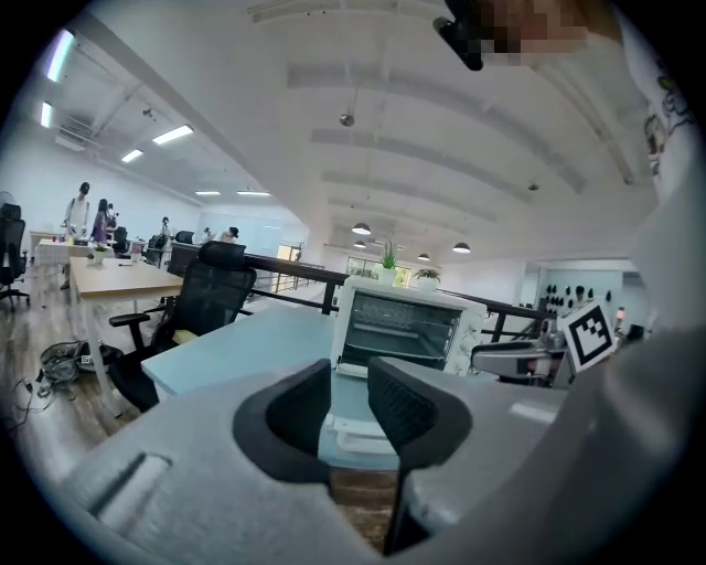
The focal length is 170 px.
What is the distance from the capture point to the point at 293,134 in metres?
2.238

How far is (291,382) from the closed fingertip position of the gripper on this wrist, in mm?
55

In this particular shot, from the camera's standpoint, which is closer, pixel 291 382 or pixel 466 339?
pixel 291 382

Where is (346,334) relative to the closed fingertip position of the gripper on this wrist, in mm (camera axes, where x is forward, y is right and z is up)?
(328, -24, -98)

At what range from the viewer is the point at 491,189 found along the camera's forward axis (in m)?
3.010

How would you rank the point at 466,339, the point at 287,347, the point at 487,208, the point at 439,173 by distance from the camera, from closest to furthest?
the point at 466,339 → the point at 287,347 → the point at 439,173 → the point at 487,208

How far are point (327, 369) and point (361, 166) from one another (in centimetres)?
437.2

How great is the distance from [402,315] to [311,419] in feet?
2.072

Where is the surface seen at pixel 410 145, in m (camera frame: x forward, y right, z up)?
(2.644, 1.138, 2.638)

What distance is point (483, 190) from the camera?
314.4 cm

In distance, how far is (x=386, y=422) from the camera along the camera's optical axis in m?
0.085

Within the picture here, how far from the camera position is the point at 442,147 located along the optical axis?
8.105 feet

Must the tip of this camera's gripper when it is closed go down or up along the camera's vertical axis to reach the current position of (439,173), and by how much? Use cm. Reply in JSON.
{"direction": "up", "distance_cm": 248.0}

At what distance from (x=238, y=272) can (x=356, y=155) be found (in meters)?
3.596

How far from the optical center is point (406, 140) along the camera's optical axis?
2557 mm

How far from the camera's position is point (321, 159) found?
3341mm

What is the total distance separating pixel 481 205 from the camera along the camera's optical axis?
3.682 m

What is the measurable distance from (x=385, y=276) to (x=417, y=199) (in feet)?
15.499

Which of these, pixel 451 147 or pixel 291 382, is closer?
pixel 291 382

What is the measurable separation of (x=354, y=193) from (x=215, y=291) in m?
4.615

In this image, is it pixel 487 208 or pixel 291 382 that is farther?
pixel 487 208

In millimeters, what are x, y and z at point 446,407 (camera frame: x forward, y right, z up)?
(51, 37, -51)

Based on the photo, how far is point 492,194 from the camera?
10.324ft

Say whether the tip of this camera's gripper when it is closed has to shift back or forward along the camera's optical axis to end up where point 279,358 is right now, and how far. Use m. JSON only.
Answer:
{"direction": "forward", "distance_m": 0.332}

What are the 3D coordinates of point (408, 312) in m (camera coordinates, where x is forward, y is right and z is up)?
(0.657, 0.230, -0.138)

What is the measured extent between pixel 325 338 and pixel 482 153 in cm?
403.3

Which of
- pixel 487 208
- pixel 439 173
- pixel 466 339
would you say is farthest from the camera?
pixel 487 208
